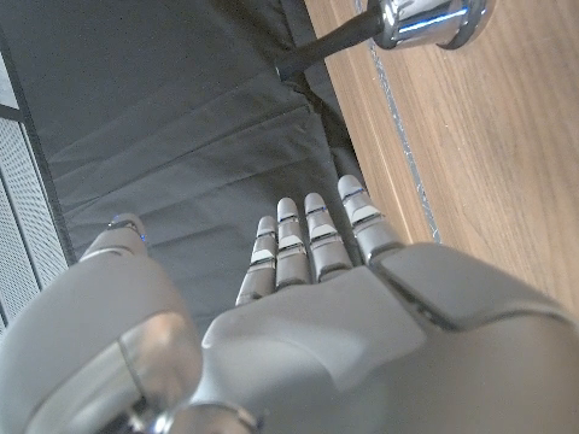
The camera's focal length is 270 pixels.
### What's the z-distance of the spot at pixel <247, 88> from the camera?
24.8 in.

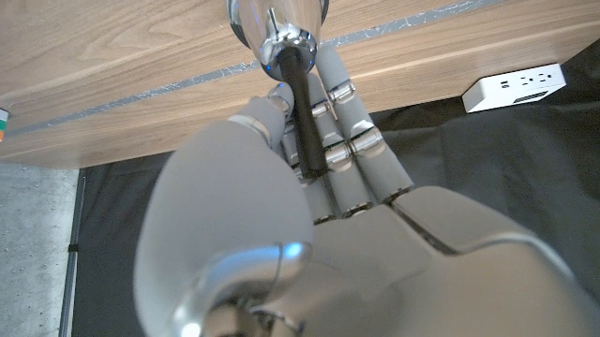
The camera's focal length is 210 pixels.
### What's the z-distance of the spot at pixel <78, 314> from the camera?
27.1 in.

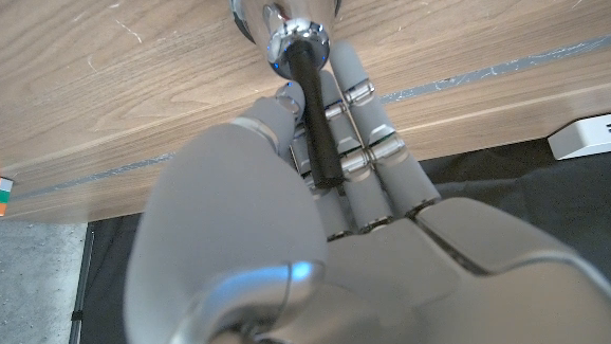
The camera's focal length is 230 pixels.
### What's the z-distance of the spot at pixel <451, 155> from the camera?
19.7 in.

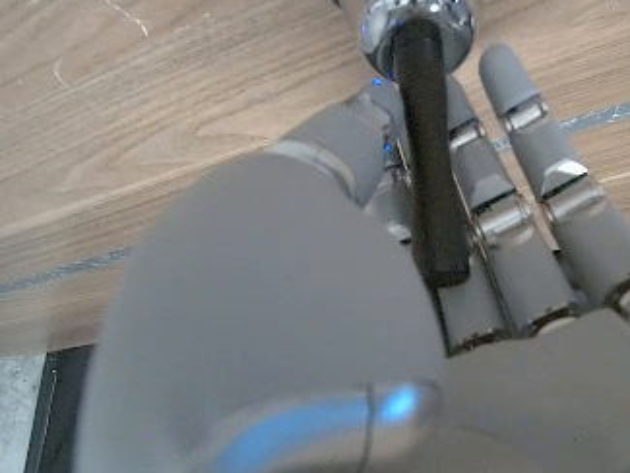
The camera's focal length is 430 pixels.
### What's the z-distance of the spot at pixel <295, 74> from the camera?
9.1 in.

